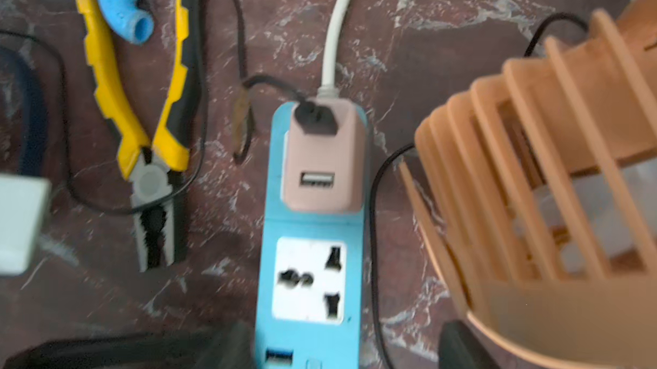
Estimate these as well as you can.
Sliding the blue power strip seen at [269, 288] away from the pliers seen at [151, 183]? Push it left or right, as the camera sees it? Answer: right
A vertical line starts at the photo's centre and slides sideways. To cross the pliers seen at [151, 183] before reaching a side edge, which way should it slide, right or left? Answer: left
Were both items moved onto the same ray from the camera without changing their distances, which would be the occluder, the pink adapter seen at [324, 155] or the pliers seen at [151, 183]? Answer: the pink adapter
